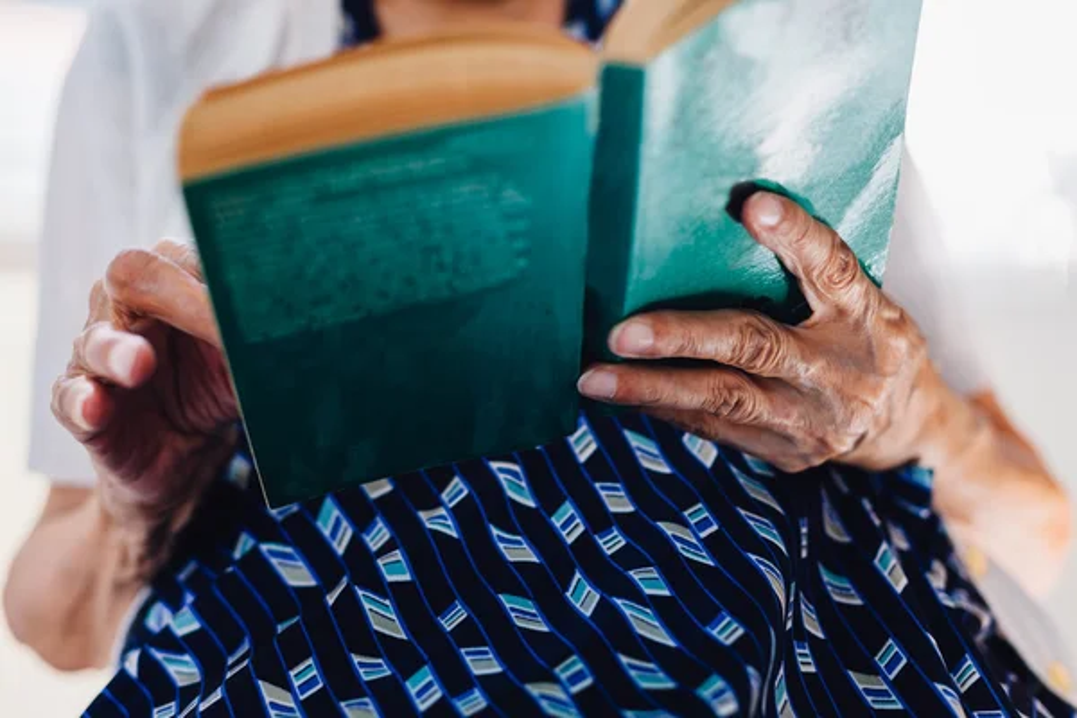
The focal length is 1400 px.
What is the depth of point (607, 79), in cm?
44.4
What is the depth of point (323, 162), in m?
0.425
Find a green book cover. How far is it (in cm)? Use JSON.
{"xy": [401, 297], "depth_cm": 46.9}
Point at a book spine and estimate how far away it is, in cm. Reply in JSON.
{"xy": [612, 205], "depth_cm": 47.4}
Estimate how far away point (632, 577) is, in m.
0.519
